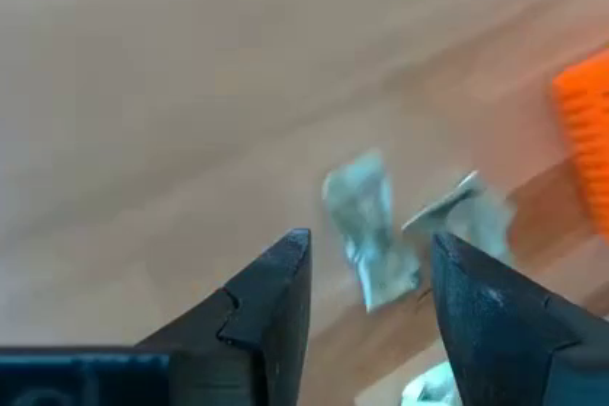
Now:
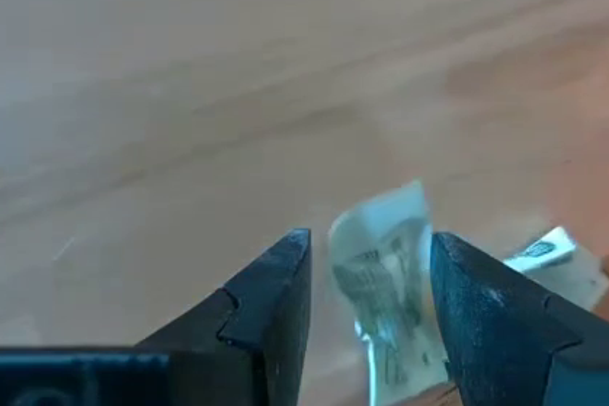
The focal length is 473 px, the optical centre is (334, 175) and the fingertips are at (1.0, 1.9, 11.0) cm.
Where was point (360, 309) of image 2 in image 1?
[349, 238]
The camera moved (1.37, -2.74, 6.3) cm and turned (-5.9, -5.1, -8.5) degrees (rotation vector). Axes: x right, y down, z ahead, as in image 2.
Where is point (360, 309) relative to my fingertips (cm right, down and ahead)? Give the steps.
Match in image 1: (349, 238)
Lens distortion: small
Without the rotation = (349, 238) rotated by (5.9, 5.1, 8.5) degrees = (385, 194)
Parallax in y = 194 − 309 = -115 px
Pixels from centre = 194 − 175 = 19 px
Depth = (focal length × move down − pixels from centre × move ahead) / parallax = (473 × (-2.74) − 19 × 6.3) / (-115) = (-1296.02 − 119.7) / (-115) = -1415.72 / (-115) = 12.3 cm
Right of the camera = (x − centre x) × depth / focal length = (360 − 334) × 12.3 / 473 = 0.7 cm
Down from the camera = (y − centre y) × depth / focal length = (309 − 175) × 12.3 / 473 = 3.5 cm
From the fingertips = (right, down, depth) − fingertips = (0.7, 3.5, 12.3) − (1.0, 1.9, 11.0) = (-0.3, 1.6, 1.3) cm
If I closed now, would that point be between the fingertips? no
